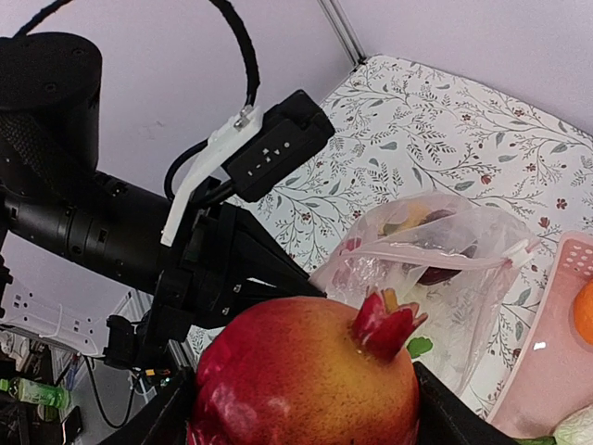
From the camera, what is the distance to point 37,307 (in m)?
0.316

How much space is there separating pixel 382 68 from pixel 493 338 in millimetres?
563

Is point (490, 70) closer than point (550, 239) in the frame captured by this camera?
No

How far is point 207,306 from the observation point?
0.137 metres

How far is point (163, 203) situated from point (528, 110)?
0.532 meters

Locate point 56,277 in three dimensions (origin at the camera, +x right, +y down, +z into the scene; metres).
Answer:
(-0.544, 0.127, 0.559)

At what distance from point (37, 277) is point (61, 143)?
0.668 m

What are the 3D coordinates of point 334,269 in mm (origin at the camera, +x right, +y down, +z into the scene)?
(22, 30, 194)

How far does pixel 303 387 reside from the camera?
0.070 m

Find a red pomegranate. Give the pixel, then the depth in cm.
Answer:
(310, 375), 7.2 cm

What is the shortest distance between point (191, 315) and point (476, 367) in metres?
0.325

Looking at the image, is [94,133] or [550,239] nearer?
[94,133]

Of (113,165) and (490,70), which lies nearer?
(490,70)

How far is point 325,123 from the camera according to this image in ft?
0.431

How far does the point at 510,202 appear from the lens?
0.360 metres

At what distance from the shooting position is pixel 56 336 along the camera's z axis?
33.5cm

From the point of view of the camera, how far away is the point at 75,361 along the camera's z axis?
693mm

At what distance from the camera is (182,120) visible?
0.564 meters
